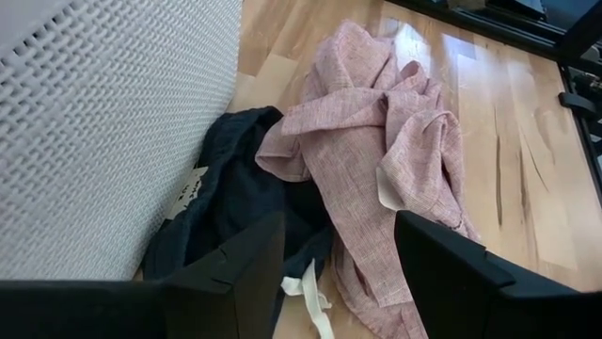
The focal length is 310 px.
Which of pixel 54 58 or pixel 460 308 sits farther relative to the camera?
pixel 54 58

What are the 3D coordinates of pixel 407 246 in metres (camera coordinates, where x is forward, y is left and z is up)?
(0.090, -0.031, -0.022)

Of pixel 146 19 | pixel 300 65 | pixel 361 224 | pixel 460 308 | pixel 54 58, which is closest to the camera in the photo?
pixel 460 308

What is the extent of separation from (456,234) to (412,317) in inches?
8.58

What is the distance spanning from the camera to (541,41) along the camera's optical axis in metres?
0.523

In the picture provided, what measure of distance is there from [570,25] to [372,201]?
0.570 m

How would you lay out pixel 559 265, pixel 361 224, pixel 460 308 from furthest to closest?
pixel 559 265 → pixel 361 224 → pixel 460 308

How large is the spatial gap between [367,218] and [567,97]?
477 mm

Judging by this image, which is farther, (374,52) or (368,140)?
(374,52)

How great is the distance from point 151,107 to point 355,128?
138 millimetres

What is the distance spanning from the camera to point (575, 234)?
0.343 metres

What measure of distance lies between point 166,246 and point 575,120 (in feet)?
1.887

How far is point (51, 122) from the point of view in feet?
0.343

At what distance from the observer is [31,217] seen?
112 mm

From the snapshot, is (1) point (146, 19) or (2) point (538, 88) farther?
(2) point (538, 88)

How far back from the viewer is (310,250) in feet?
0.749

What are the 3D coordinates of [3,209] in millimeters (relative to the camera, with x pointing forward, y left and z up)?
(99, 99, -12)

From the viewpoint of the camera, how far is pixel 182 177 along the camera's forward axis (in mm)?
262

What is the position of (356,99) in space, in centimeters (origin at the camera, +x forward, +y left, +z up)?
(23.9, -4.1, 5.8)

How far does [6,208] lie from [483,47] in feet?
2.030

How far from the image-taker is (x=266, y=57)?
400 millimetres

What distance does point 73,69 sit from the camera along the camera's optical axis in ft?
0.347

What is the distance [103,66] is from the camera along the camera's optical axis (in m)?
0.119
